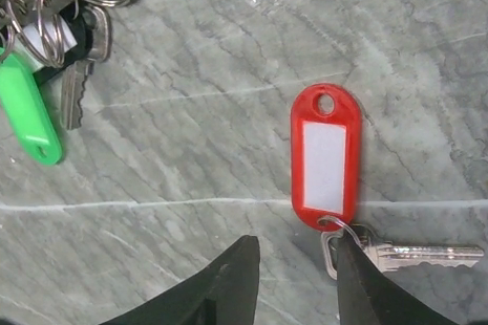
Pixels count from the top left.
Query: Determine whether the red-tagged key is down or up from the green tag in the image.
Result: down
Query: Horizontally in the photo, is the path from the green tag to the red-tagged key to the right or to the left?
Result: right
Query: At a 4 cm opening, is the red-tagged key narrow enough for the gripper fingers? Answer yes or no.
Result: Yes.
